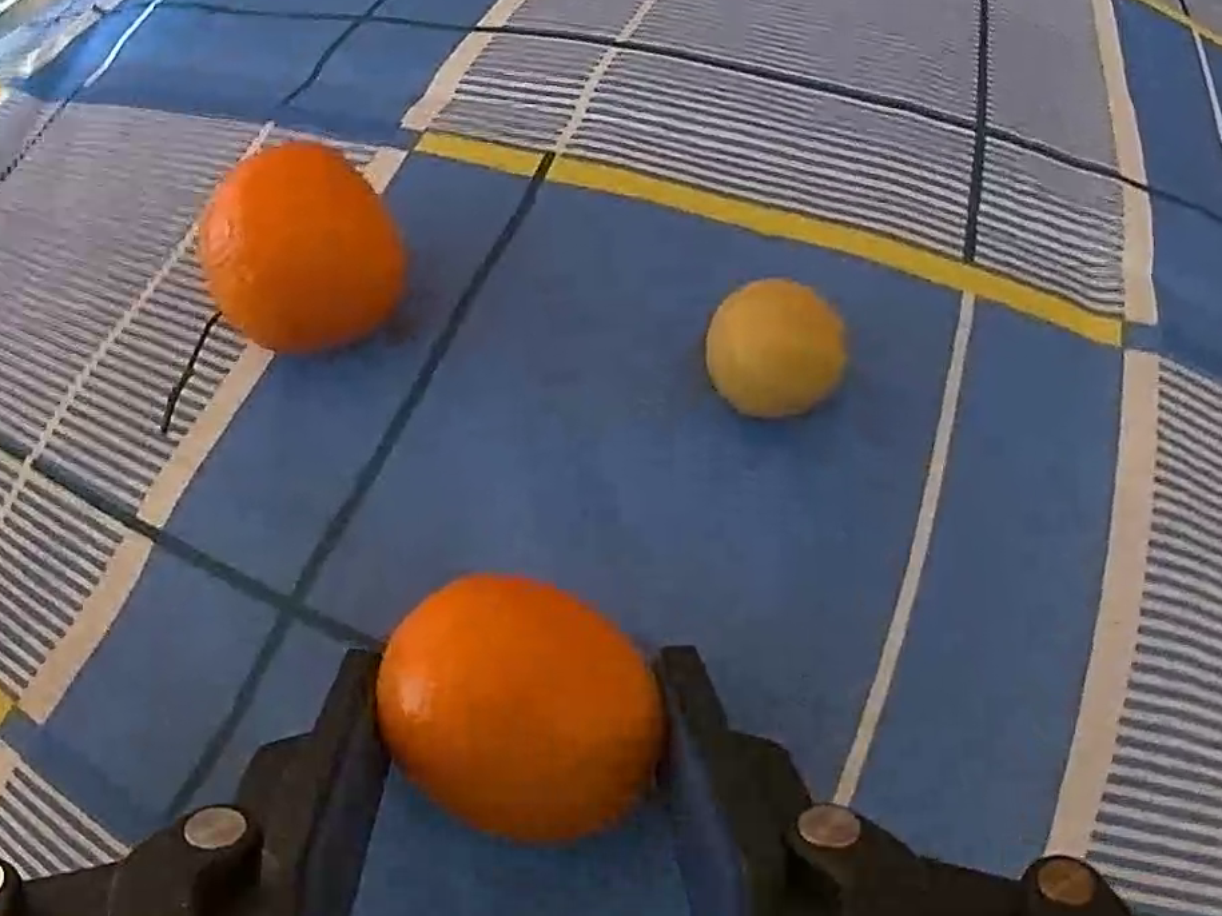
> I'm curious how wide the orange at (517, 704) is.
3.9 cm
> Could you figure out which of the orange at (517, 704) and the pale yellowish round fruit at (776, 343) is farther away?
the pale yellowish round fruit
